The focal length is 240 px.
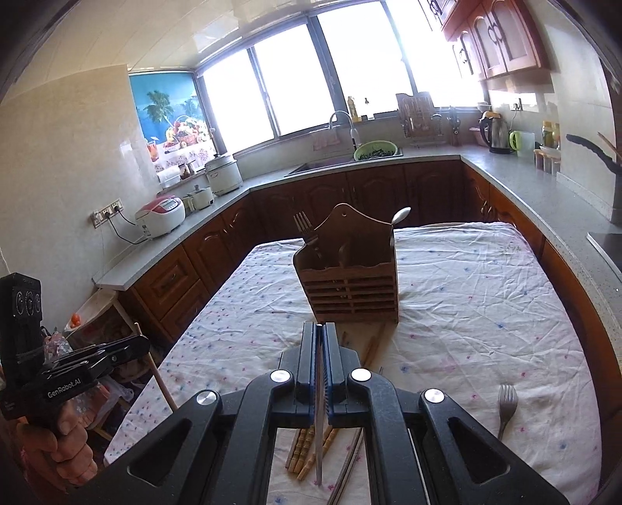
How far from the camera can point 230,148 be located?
2.258 meters

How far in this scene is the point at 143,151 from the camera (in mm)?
1301

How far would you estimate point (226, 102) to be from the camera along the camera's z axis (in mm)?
1952

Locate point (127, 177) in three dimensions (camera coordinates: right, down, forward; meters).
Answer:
(-1.312, -0.621, 1.197)

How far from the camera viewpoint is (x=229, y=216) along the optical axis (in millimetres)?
1455

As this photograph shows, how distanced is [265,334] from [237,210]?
129.0 centimetres

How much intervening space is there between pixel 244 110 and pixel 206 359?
7.938 feet

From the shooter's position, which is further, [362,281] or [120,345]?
[362,281]

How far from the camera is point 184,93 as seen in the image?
5.485 feet

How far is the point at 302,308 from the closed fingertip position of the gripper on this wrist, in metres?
0.339

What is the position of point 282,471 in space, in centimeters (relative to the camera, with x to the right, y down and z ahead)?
(-4.1, 24.8, 20.9)

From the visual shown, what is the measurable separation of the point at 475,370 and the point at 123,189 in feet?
6.246

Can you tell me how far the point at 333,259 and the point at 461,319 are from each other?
23.5 cm

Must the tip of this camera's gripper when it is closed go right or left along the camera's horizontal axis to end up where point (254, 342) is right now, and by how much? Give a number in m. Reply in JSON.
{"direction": "left", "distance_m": 0.114}

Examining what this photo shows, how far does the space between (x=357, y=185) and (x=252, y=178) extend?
1111 millimetres

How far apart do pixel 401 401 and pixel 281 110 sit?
2.428 meters

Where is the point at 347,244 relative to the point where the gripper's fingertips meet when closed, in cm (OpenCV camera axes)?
(4.4, -6.9, 21.5)

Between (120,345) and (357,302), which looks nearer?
(120,345)

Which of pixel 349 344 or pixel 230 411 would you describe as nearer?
pixel 230 411

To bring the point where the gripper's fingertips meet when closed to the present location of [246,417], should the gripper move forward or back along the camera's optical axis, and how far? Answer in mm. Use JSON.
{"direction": "back", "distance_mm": 75}

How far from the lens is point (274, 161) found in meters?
2.041

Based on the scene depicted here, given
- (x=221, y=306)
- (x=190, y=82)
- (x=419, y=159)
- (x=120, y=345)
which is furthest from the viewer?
(x=190, y=82)

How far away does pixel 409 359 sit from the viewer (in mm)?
304

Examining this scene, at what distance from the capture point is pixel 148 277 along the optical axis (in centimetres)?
91.3

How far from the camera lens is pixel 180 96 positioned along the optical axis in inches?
64.07

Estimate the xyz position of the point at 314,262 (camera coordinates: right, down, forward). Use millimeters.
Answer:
(-3, -7, 380)

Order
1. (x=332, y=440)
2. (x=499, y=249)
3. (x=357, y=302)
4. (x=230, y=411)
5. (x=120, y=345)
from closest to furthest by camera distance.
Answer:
(x=230, y=411), (x=120, y=345), (x=332, y=440), (x=357, y=302), (x=499, y=249)
